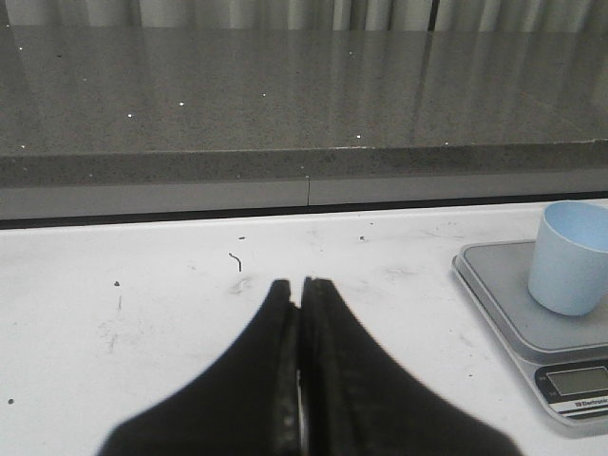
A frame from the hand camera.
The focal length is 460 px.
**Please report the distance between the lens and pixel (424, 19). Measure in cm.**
112.2 centimetres

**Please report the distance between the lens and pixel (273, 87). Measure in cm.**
73.4 centimetres

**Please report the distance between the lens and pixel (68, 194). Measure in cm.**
54.6 centimetres

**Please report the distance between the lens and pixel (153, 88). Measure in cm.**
70.3 centimetres

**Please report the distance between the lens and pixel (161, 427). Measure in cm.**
5.8 centimetres

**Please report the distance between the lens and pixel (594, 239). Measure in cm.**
41.0 centimetres

